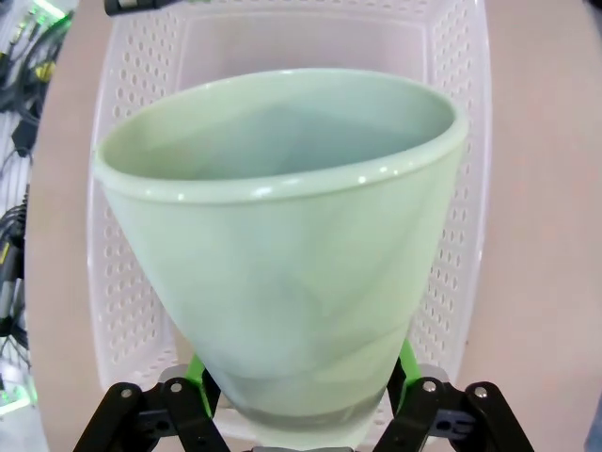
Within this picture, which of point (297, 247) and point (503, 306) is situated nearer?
point (297, 247)

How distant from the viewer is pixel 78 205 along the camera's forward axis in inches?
10.33

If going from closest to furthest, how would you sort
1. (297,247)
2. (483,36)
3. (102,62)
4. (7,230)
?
(297,247)
(483,36)
(102,62)
(7,230)

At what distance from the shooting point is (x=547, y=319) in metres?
0.23

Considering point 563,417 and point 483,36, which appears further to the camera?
point 563,417

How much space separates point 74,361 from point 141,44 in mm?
281

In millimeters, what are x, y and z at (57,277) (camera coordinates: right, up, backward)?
(-231, -36, -264)

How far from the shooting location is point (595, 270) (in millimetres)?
220

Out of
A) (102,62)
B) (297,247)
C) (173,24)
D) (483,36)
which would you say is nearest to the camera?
(297,247)

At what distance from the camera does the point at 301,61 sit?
0.24 metres

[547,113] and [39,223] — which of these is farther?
[39,223]

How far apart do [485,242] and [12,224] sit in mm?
607

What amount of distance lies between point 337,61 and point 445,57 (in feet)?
0.28

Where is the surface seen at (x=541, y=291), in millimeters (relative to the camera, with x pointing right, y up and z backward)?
(193, -42, -226)

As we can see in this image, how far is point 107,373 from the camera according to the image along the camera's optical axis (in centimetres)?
18.4

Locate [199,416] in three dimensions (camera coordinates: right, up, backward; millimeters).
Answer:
(-29, -50, -84)

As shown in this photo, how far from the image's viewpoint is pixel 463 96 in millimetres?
165

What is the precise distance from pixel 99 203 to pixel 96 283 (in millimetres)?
47

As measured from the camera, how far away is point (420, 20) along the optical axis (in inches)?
8.34

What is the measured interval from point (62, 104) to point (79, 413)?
12.34 inches

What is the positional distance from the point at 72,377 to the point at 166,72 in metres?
0.29

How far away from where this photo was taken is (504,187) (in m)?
0.23

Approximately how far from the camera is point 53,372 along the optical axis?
0.872 feet
